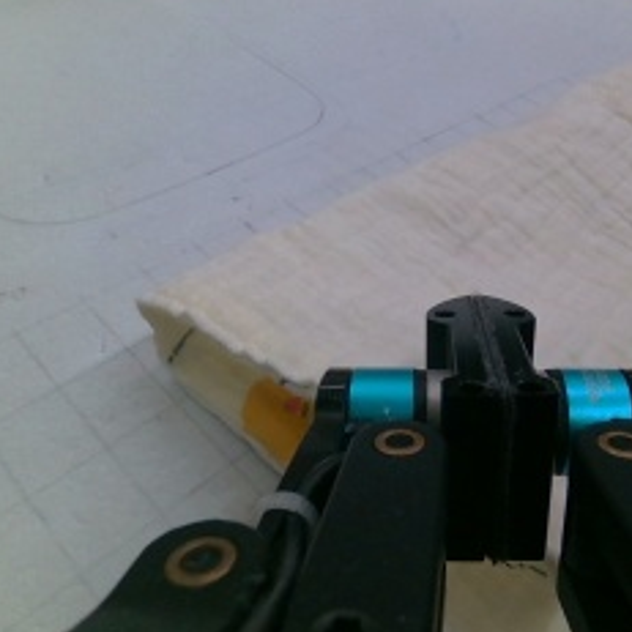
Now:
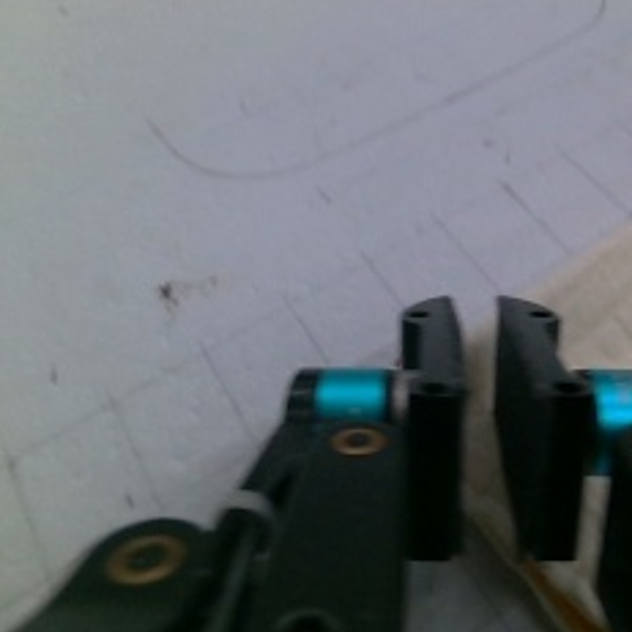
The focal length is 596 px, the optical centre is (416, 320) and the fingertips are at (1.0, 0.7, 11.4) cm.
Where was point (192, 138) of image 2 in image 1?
[4, 199]
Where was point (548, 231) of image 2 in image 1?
[276, 249]
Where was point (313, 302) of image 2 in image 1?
[102, 298]
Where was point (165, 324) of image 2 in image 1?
out of view
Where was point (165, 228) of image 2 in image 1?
out of view
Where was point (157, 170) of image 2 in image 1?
out of view
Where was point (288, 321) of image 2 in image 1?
[83, 311]
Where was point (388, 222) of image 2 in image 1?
[160, 248]
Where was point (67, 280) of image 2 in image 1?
out of view
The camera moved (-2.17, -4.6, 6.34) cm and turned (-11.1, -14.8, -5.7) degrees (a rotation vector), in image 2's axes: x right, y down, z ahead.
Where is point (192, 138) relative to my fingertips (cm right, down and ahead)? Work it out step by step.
In image 1: (4, 199)
Lens distortion: small
With the camera's turn undone = (4, 199) rotated by (11.1, 14.8, 5.7) degrees = (201, 65)
Shift in y = 65 - 138 = -73 px
Pixels from centre = 65 - 320 = -255 px
Depth = (focal length * move down - pixels from centre * move ahead) / shift = (596 * (-4.6) - (-255) * 6.34) / (-73) = (-2741.6 - (-1616.7)) / (-73) = -1124.9 / (-73) = 15.4 cm
Right of the camera = (x - centre x) * depth / focal length = (192 - 416) * 15.4 / 596 = -5.8 cm
Down from the camera = (y - centre y) * depth / focal length = (138 - 320) * 15.4 / 596 = -4.7 cm
Offset = (right, down, depth) - fingertips = (-5.8, -4.7, 15.4) - (1.0, 0.7, 11.4) = (-6.8, -5.4, 4.0) cm
Between the fingers? no
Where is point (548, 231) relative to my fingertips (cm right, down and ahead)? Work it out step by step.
In image 1: (276, 249)
Lens distortion: small
With the camera's turn undone = (276, 249) rotated by (11.1, 14.8, 5.7) degrees = (444, 124)
Shift in y = 124 - 231 = -107 px
Pixels from centre = 124 - 320 = -196 px
Depth = (focal length * move down - pixels from centre * move ahead) / shift = (596 * (-4.6) - (-196) * 6.34) / (-107) = (-2741.6 - (-1242.64)) / (-107) = -1498.96 / (-107) = 14.0 cm
Right of the camera = (x - centre x) * depth / focal length = (548 - 416) * 14.0 / 596 = 3.1 cm
Down from the camera = (y - centre y) * depth / focal length = (231 - 320) * 14.0 / 596 = -2.1 cm
Offset = (right, down, depth) - fingertips = (3.1, -2.1, 14.0) - (1.0, 0.7, 11.4) = (2.1, -2.8, 2.6) cm
Between the fingers? no
